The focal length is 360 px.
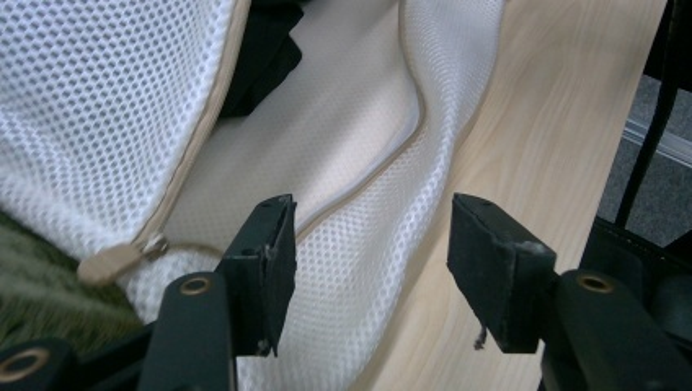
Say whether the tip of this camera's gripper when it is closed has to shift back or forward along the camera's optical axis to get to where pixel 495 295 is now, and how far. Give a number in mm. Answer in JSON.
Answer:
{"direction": "back", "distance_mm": 37}

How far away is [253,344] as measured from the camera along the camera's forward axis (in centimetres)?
7.4

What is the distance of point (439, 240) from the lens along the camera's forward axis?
0.19 metres

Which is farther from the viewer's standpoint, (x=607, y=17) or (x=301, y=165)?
(x=607, y=17)

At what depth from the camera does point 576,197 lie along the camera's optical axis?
210 millimetres

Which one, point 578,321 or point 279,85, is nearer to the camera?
point 578,321

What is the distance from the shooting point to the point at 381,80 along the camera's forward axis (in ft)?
0.76

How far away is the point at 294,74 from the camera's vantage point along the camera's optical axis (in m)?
0.23

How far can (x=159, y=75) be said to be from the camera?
5.80 inches

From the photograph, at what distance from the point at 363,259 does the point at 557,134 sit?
159 millimetres

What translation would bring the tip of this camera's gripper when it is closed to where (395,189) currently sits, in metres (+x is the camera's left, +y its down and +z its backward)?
(-0.017, -0.011, -0.078)

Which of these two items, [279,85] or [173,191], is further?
[279,85]

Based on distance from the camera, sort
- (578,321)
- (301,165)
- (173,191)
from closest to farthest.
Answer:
(578,321) → (173,191) → (301,165)

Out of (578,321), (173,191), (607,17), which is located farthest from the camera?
(607,17)

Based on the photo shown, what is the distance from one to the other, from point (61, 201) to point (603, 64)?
0.34m

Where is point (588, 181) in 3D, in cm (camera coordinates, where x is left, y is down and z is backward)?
(-14.9, -0.9, -21.6)

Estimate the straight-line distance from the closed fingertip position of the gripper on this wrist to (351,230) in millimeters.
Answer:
70

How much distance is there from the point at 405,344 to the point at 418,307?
1.9cm

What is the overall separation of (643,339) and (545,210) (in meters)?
0.17

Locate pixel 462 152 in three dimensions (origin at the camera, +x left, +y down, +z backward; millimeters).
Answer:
(-72, -27, -220)

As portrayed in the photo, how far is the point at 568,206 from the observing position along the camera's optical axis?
20.7 cm

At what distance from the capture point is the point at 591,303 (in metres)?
0.06

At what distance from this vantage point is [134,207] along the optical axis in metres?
0.14

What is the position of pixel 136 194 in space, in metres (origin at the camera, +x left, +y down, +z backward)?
(0.081, 0.000, -0.136)

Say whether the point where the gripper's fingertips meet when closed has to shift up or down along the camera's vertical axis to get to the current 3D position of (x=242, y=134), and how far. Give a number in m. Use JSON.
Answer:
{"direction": "up", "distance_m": 0.043}

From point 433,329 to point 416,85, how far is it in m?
0.15

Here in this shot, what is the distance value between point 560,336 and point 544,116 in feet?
0.70
